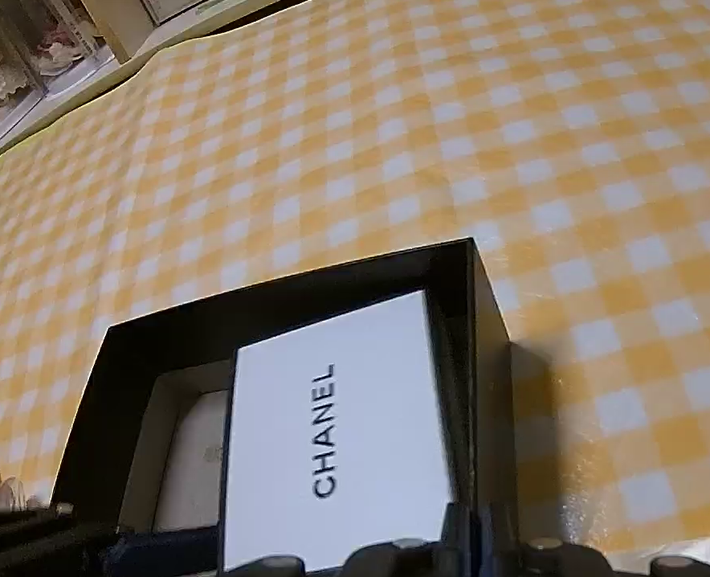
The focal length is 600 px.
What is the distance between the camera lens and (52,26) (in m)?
0.704

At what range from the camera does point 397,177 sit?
367 millimetres

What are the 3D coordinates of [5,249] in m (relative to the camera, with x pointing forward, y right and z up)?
(0.551, -0.370, 0.052)

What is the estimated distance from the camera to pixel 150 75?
60.9 cm

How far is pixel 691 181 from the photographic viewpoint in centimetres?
27.9

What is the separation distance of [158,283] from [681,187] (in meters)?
0.340

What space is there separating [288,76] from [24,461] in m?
0.372

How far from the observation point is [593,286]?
26.6 cm

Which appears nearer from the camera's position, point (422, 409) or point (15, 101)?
point (422, 409)

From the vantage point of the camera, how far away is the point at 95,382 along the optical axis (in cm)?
27.9

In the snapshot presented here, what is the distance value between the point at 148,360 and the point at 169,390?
0.022 m

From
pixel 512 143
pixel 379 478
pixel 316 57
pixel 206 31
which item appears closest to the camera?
pixel 379 478

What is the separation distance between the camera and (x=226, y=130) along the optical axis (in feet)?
1.617

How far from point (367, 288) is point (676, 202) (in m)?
0.173

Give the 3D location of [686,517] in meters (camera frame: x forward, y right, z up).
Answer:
(0.185, 0.121, -0.084)

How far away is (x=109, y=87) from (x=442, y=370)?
660 mm

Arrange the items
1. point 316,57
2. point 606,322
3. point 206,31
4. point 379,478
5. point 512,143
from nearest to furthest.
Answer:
point 379,478
point 606,322
point 512,143
point 316,57
point 206,31

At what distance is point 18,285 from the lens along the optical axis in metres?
0.498

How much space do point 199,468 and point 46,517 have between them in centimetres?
11.0

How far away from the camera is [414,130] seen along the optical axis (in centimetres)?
38.8

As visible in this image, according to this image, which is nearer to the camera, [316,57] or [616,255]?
[616,255]

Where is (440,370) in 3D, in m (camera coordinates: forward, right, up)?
(0.192, 0.028, -0.026)
